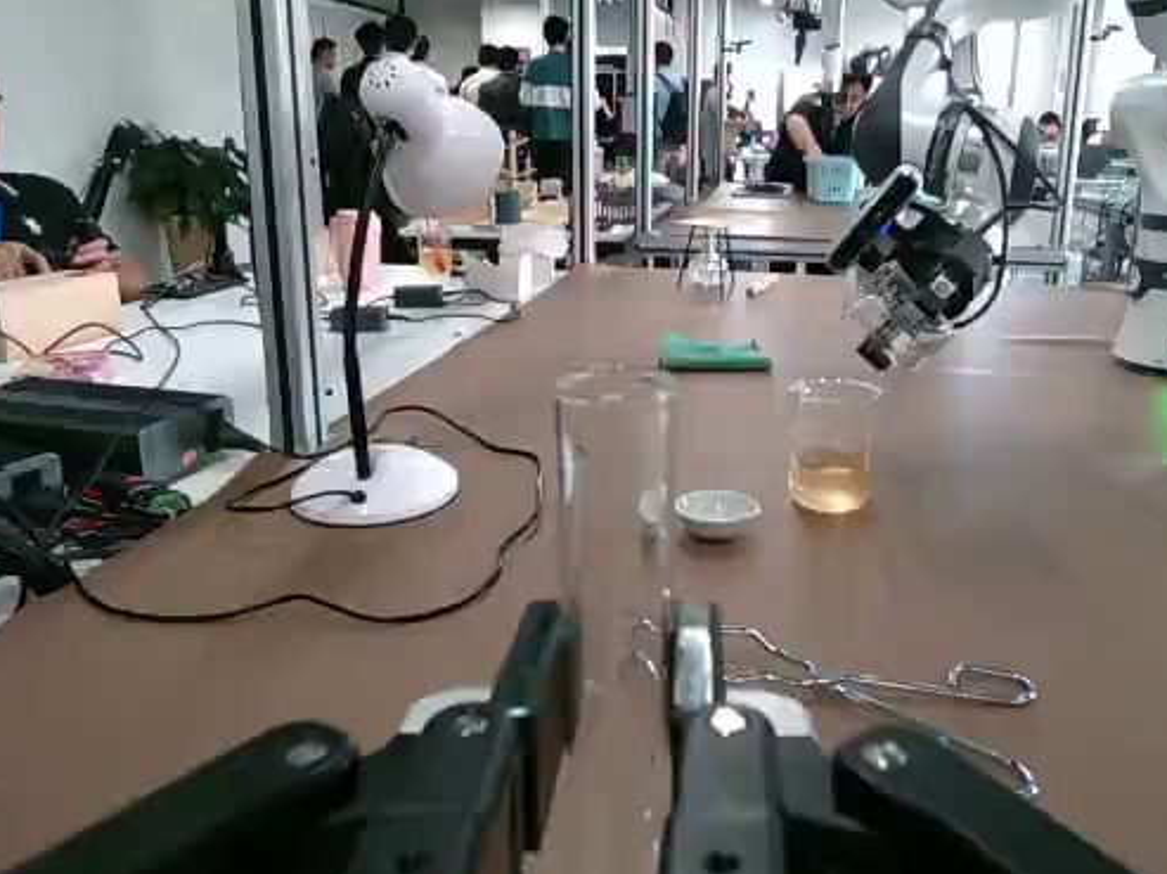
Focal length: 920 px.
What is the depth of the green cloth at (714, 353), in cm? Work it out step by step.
True size ≈ 14.3 cm
Endpoints: (662, 350), (768, 358)
Size in the image = √((768 − 662)² + (358 − 350)²) = 106 px
Depth = focal length × true size / size in the image = 920 × 14.3 / 106 = 124.1 cm
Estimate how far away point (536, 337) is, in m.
1.38
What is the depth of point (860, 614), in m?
0.61
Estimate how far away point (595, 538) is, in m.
0.14
